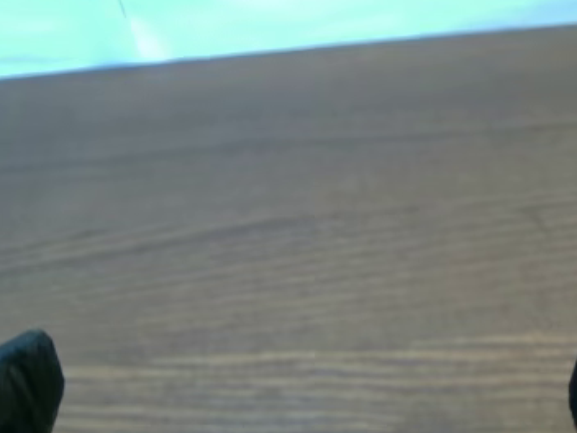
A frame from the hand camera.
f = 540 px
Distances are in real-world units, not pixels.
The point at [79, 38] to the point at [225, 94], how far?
About 191 millimetres
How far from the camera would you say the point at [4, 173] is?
About 525 millimetres
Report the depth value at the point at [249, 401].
About 338 millimetres
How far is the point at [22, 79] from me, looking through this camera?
About 642 millimetres
